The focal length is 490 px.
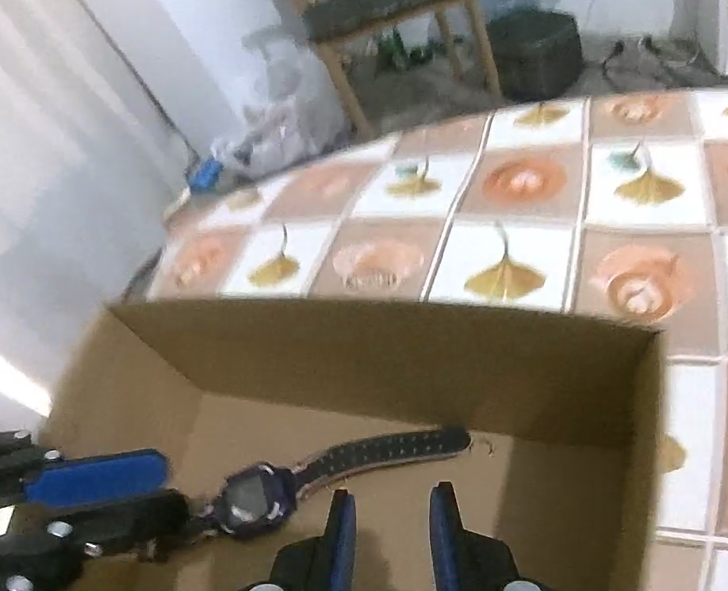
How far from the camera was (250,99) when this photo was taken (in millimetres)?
1523

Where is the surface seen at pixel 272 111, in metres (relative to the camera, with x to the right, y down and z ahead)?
(-0.277, -0.569, 1.395)

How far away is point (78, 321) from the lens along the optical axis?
128.4 centimetres

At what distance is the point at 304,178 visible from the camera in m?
0.489

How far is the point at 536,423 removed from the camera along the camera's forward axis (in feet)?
0.725

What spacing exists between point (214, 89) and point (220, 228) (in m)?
1.170

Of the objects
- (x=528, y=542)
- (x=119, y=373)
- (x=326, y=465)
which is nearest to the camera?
(x=528, y=542)

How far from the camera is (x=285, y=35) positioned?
166.1cm

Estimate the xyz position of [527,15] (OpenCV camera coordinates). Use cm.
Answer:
(46.3, -86.3, 122.9)

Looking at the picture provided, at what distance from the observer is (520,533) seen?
208 mm

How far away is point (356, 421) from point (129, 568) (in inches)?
7.63

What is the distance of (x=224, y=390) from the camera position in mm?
328

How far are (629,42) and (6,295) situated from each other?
80.37 inches

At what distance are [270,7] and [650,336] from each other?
186.5 centimetres

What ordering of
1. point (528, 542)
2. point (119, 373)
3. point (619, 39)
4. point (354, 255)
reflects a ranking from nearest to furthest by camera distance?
point (528, 542), point (119, 373), point (354, 255), point (619, 39)

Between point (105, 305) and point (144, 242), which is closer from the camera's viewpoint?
point (105, 305)

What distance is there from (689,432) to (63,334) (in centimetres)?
147.2

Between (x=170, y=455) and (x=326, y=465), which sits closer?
(x=326, y=465)

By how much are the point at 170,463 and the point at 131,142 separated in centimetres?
142.4

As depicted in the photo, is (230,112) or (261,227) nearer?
(261,227)

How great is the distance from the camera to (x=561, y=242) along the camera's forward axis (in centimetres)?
31.4

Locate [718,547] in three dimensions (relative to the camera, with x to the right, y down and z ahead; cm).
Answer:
(16.7, 10.9, 15.9)

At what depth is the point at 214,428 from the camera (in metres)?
0.325
